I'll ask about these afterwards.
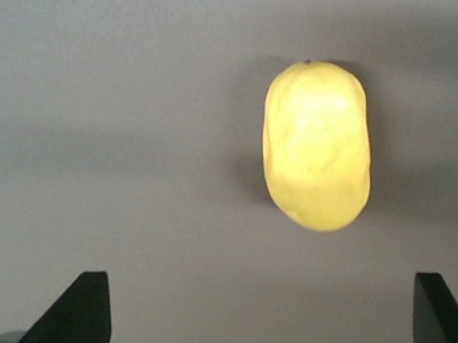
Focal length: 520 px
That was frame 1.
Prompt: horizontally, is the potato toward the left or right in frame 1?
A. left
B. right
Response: B

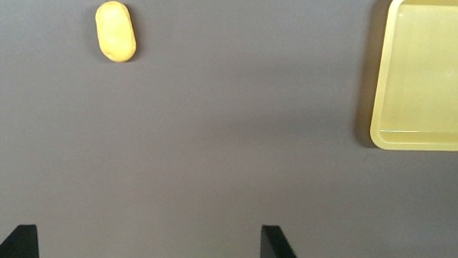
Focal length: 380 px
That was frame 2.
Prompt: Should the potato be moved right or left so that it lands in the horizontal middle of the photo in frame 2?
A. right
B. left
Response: A

